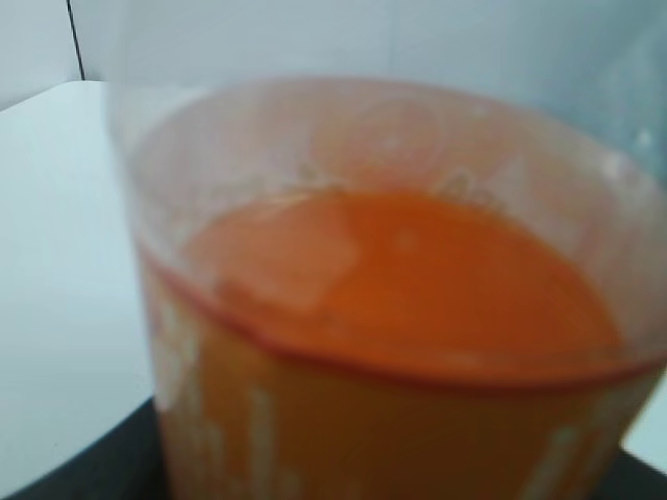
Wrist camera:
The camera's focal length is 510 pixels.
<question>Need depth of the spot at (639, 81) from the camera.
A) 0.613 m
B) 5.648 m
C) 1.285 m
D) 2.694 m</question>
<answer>A) 0.613 m</answer>
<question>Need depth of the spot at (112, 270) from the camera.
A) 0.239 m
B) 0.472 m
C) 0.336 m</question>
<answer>C) 0.336 m</answer>
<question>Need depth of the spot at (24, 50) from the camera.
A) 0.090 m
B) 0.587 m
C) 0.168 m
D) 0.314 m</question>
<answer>B) 0.587 m</answer>
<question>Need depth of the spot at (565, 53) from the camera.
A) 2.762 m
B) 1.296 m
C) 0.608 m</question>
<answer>C) 0.608 m</answer>
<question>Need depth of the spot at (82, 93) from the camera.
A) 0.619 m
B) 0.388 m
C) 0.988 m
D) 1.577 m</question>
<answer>A) 0.619 m</answer>
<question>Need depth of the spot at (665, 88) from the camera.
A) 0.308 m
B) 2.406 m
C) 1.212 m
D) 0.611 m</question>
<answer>D) 0.611 m</answer>
